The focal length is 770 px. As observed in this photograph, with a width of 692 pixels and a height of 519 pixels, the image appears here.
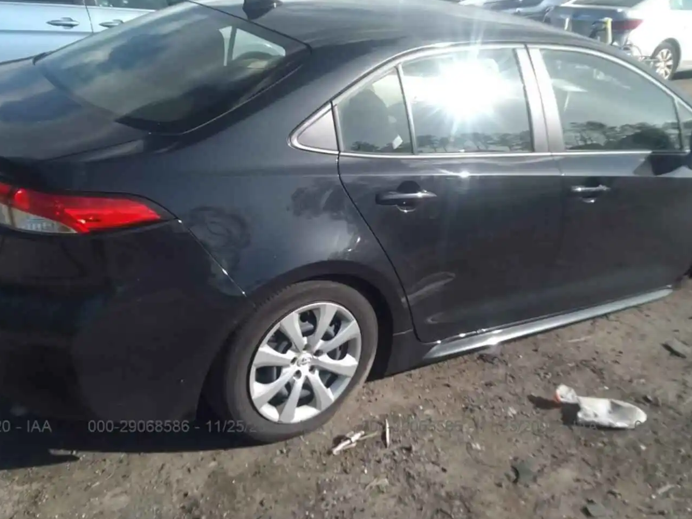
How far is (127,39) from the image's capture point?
3.55m

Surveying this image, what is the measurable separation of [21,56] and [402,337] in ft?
15.5

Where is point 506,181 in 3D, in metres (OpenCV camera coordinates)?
(0.69, -0.34, 3.28)

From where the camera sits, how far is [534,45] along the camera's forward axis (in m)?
3.46

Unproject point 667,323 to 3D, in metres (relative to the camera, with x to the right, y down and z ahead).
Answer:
(1.79, 0.35, 4.31)

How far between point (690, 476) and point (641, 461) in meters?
0.19

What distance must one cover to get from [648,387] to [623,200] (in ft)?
2.94

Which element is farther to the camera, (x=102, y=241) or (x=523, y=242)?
(x=523, y=242)

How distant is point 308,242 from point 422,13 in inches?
57.9

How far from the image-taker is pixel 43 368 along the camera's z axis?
2581 mm

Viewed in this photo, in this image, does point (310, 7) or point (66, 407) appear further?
point (310, 7)

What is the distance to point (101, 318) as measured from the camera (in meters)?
2.53

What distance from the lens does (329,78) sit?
2911 mm

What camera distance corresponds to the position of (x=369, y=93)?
2.99 metres

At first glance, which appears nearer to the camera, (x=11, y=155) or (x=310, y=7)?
(x=11, y=155)

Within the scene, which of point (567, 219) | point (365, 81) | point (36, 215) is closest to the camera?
point (36, 215)

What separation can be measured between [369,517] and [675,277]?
2.43m

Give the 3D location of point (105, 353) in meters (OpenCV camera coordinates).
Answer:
(-0.80, 0.31, 2.59)

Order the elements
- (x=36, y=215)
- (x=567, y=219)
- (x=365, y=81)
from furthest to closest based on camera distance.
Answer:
(x=567, y=219) → (x=365, y=81) → (x=36, y=215)

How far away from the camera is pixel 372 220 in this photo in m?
2.94

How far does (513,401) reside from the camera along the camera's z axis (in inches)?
139

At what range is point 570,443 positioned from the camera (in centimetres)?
326

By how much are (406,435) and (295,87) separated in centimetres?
149
